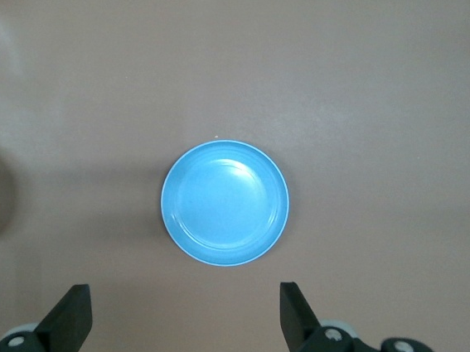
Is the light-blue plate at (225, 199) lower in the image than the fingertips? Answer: No.
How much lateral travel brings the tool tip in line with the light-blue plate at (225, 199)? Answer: Looks like 4.4 centimeters to the right.
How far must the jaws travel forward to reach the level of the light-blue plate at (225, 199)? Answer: Around 34.4 centimeters to go.
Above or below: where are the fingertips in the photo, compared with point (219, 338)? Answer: In the photo, the fingertips are above point (219, 338).
